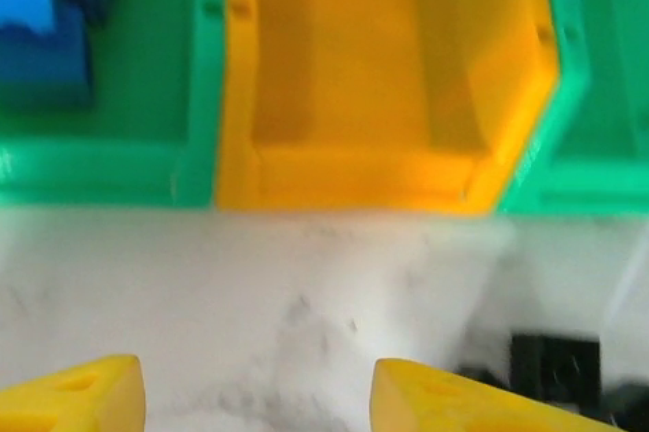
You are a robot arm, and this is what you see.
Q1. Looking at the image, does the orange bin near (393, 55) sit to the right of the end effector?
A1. yes

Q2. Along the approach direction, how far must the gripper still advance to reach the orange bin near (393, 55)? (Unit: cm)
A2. 20.9 cm

